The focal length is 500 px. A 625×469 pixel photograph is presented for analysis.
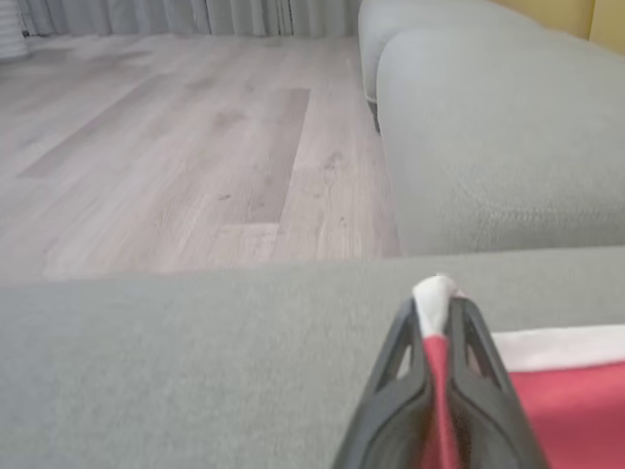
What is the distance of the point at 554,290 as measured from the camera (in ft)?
0.920

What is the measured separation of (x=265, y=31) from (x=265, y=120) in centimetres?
181.2

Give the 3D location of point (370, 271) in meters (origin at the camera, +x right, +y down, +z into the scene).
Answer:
(0.039, 0.024, 0.333)

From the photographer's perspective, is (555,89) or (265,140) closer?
(555,89)

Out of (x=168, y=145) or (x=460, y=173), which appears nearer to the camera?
(x=460, y=173)

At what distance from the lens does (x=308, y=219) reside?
1193 millimetres

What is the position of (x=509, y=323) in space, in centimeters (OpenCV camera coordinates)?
(10.4, 4.7, 25.1)

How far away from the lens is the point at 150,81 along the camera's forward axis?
241.5 cm

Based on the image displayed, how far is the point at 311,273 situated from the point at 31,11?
382.1 cm

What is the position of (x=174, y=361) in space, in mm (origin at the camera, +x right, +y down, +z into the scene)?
(-66, 63, 265)

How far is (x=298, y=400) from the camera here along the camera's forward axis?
0.226 metres

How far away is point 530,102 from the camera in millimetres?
659

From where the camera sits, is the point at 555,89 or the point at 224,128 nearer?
the point at 555,89

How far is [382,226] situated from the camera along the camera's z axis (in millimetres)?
1133

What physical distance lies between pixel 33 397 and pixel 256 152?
137.6 cm

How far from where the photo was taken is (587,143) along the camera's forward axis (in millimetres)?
532

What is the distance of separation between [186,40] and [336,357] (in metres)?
3.379

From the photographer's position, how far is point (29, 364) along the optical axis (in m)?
0.282

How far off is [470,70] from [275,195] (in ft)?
2.021

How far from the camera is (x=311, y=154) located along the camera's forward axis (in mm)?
1557

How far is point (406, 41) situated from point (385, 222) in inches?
17.65

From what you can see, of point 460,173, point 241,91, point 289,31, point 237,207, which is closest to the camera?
point 460,173

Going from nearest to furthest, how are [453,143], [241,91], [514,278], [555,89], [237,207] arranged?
[514,278]
[453,143]
[555,89]
[237,207]
[241,91]
